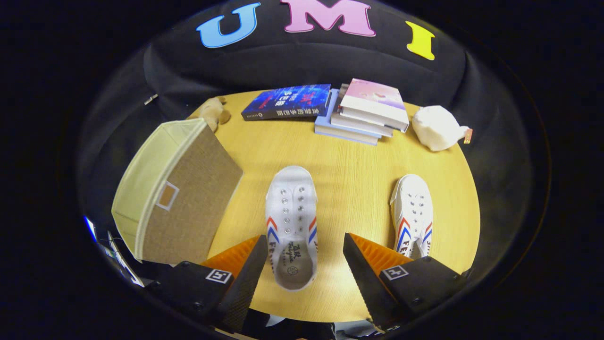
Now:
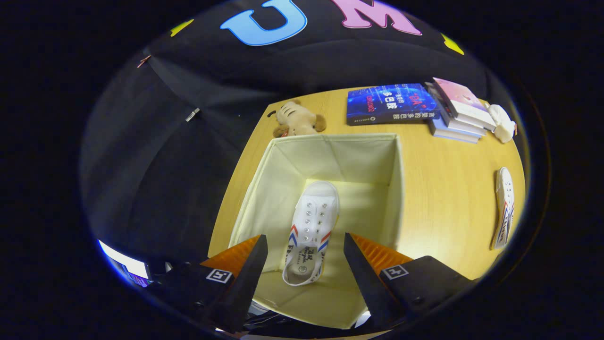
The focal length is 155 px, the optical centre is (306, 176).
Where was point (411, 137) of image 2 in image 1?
[290, 133]
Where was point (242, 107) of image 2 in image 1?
[192, 98]
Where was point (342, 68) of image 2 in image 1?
[271, 70]
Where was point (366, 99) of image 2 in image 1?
[267, 98]
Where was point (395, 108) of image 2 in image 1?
[280, 105]
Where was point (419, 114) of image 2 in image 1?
[301, 110]
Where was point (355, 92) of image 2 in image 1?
[266, 92]
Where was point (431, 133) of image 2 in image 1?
[313, 130]
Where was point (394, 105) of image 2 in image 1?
[283, 102]
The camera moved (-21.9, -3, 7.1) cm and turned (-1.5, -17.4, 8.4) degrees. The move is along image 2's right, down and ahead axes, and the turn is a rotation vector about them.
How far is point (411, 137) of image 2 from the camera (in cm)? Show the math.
Same point in image 1: (290, 133)
Lens distortion: too large to triangulate
Depth: about 32.6 cm
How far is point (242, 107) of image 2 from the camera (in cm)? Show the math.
Same point in image 1: (192, 98)
Lens distortion: too large to triangulate
Depth: about 76.4 cm
